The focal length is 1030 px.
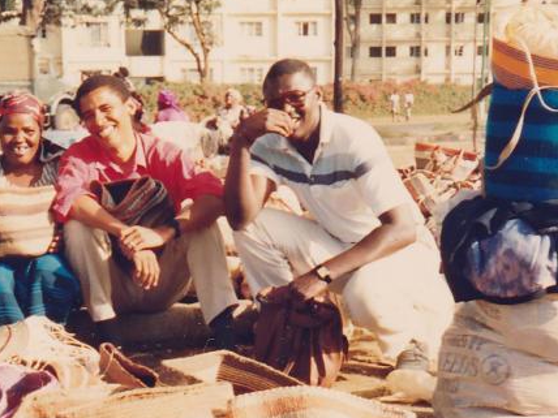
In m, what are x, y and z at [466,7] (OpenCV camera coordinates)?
(11.44, -12.37, 64.30)

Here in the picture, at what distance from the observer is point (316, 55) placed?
190 ft

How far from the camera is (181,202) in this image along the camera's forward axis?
4279mm

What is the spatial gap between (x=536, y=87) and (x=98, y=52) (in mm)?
54146

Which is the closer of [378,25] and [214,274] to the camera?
[214,274]

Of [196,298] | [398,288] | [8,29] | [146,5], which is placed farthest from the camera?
[146,5]

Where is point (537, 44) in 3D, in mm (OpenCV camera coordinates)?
(771, -489, 3136)

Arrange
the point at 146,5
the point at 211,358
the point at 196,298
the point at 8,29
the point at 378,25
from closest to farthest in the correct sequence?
the point at 211,358, the point at 196,298, the point at 8,29, the point at 146,5, the point at 378,25

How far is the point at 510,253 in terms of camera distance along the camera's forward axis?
3.06 meters

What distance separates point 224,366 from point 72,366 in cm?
53

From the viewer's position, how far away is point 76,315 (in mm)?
4359

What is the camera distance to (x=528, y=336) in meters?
3.16

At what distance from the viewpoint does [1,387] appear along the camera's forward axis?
294 cm

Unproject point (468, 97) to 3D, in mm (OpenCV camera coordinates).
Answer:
(8976, -5301, 49568)

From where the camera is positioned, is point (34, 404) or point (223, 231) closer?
point (34, 404)

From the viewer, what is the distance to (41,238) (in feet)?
13.3

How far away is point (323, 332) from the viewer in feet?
12.3

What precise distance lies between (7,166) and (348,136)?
1435 mm

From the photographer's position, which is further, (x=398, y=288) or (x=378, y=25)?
(x=378, y=25)

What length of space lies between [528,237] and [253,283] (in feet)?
4.87

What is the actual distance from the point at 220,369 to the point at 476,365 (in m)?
0.81

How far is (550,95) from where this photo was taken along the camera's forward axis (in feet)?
10.2

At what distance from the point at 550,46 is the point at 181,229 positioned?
168 centimetres
